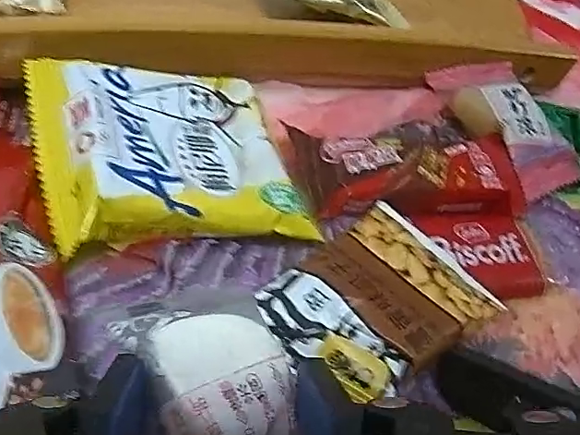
The yellow packet at [139, 154] width, in m?
0.08 m
Range to the yellow packet at [139, 154], in m?
0.20 m
